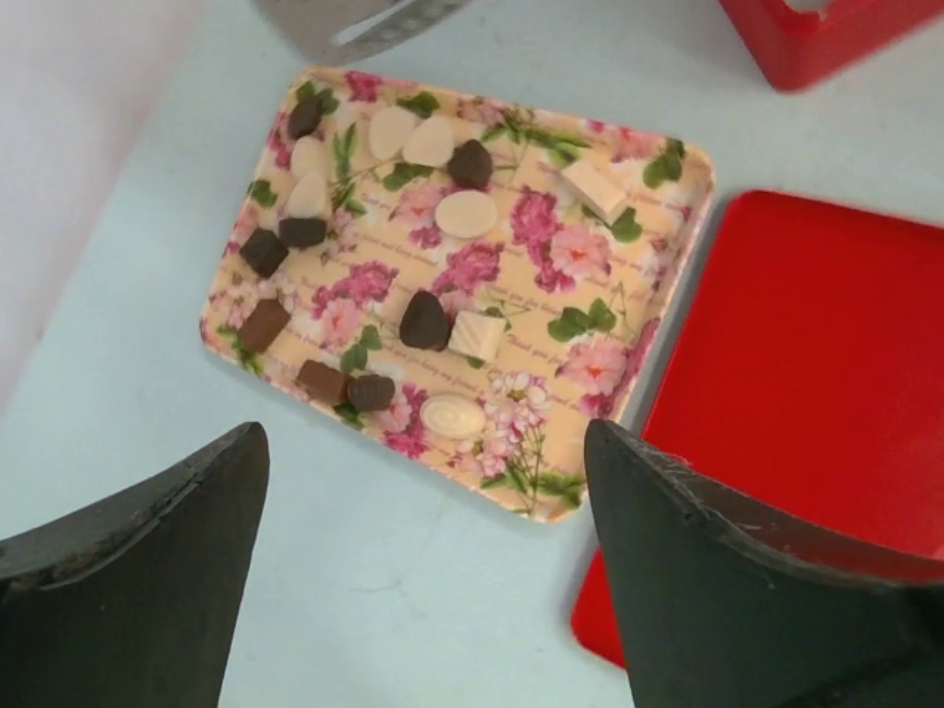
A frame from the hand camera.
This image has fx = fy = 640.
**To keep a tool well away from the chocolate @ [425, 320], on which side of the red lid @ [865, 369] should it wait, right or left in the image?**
Right

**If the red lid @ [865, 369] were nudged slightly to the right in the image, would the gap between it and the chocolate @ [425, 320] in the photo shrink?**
No

